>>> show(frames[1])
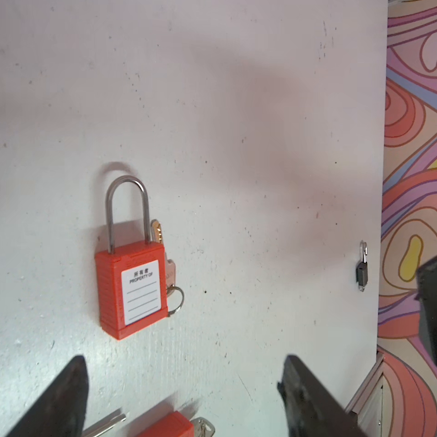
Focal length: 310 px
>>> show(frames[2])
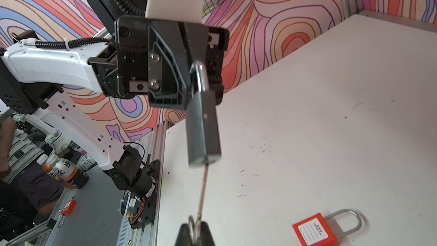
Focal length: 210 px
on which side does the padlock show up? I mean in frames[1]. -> left
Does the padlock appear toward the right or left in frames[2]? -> right
